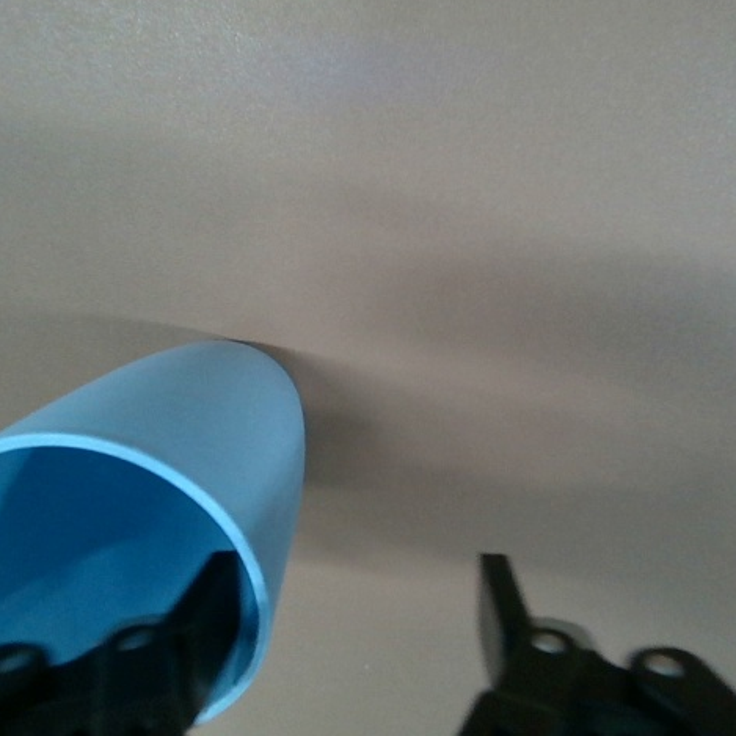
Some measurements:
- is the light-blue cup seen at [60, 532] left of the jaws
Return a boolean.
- true
